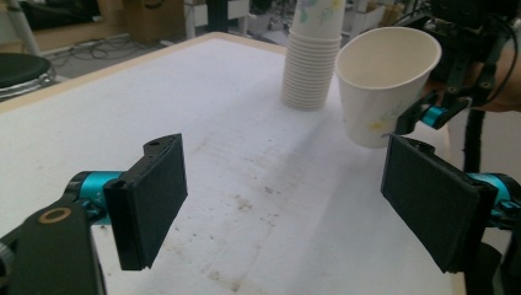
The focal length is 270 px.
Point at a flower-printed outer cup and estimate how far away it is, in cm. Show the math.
Pixel: (318, 14)
Opposite edges: (294, 19), (342, 19)
Apparent size = 342 − 294 = 48 px
True size ≈ 6.0 cm
Depth = focal length × true size / apparent size = 270 × 6.0 / 48 = 33.8 cm
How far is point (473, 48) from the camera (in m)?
0.217
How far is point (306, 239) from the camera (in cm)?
22.3
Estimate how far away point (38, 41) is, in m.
2.023
